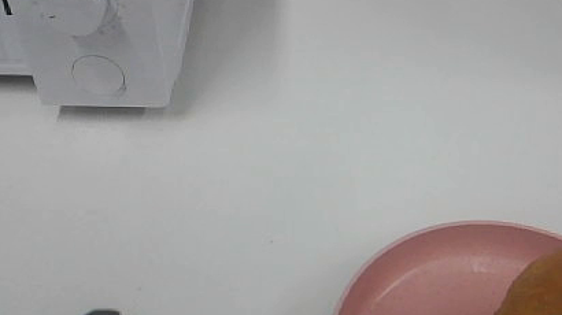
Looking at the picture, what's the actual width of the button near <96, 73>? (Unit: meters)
Roughly 0.035 meters

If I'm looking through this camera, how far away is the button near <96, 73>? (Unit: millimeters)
Roughly 485 millimeters

